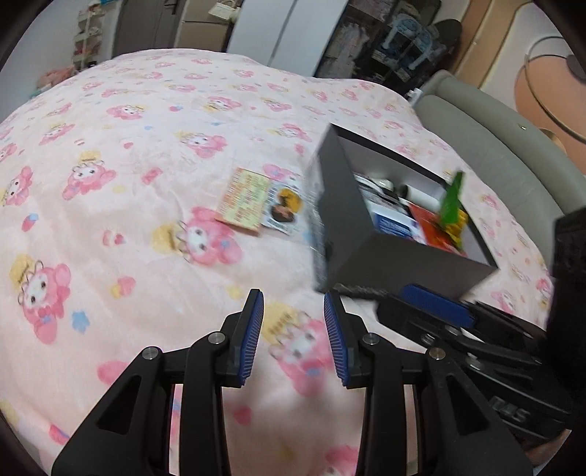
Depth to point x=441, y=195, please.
41.0 centimeters.
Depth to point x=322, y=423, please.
15.1 centimeters.
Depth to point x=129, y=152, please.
25.8 centimeters.
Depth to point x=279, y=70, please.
79.3 centimeters.
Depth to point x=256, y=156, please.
35.2 centimeters.
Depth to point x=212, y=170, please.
29.7 centimeters.
